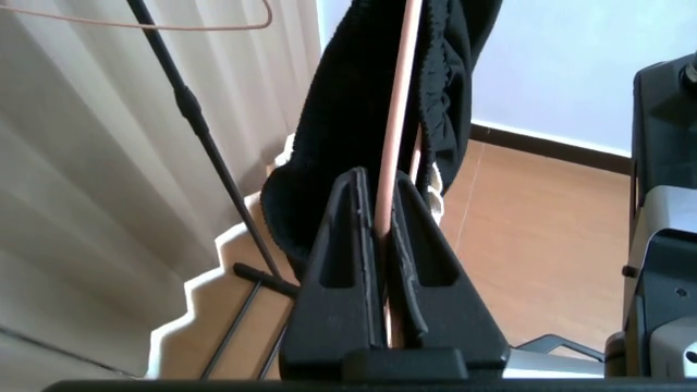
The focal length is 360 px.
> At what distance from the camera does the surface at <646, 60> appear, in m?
About 1.14 meters from the camera.
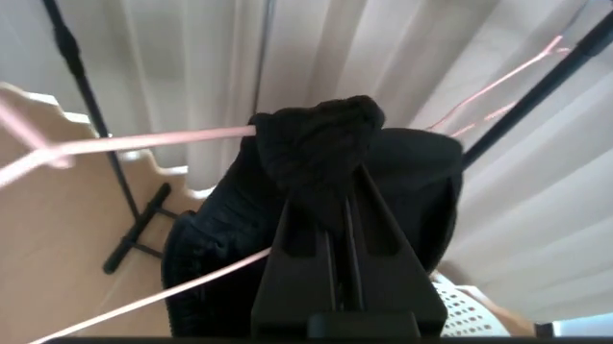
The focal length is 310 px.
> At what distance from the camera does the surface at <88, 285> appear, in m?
About 1.08 meters from the camera.
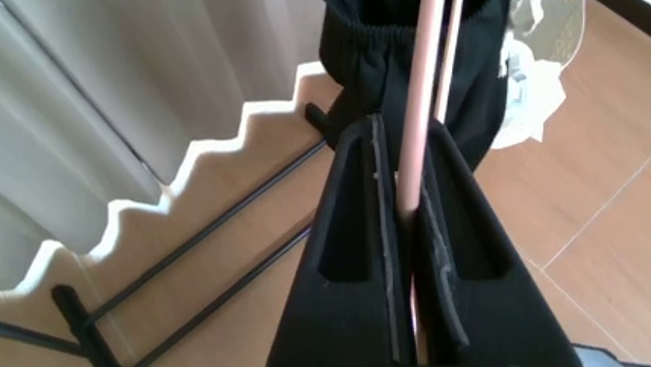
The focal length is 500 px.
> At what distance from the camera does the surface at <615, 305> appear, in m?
About 1.14 meters from the camera.
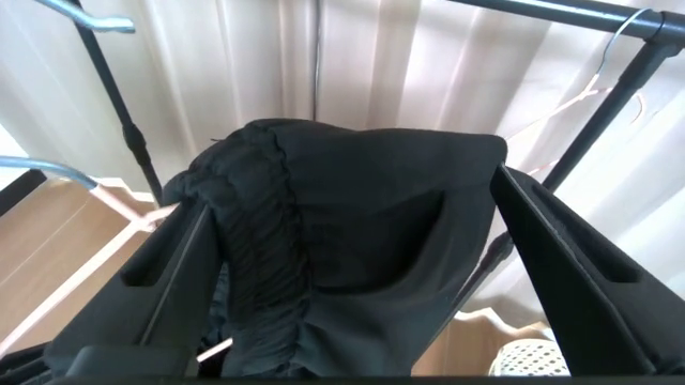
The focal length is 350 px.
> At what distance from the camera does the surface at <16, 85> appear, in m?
About 1.05 meters from the camera.
